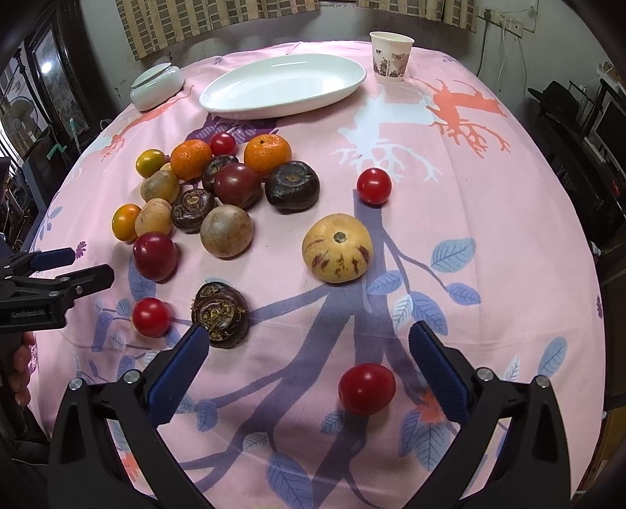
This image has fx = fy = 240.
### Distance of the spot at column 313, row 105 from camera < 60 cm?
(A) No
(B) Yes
B

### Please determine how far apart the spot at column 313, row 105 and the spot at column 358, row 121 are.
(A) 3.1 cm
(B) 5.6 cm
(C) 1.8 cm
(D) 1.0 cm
B

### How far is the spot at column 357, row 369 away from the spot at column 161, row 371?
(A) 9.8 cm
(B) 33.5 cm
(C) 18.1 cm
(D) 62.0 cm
A

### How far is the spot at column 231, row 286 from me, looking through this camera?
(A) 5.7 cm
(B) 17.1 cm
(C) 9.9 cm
B

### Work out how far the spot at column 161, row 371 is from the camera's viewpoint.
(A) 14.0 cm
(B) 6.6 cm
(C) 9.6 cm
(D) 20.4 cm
B

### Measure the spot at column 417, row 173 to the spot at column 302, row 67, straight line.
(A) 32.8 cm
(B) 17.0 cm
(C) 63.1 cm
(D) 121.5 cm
A

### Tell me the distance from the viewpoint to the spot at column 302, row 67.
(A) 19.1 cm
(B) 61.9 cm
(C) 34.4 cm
C

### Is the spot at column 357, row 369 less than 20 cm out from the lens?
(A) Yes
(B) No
A

